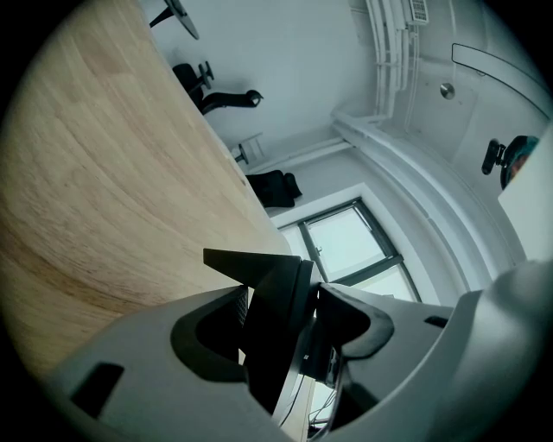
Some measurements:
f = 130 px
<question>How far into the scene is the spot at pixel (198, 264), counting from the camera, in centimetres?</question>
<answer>13.1 cm</answer>
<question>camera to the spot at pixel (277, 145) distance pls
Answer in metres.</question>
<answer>1.872 m</answer>
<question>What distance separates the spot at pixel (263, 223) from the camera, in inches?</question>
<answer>18.8 in</answer>
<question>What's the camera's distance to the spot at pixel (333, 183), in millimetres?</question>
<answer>1525 mm</answer>
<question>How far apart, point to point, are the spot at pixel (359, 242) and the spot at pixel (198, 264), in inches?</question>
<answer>63.9 in</answer>
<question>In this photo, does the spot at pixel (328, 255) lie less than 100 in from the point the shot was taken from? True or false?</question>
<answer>true</answer>
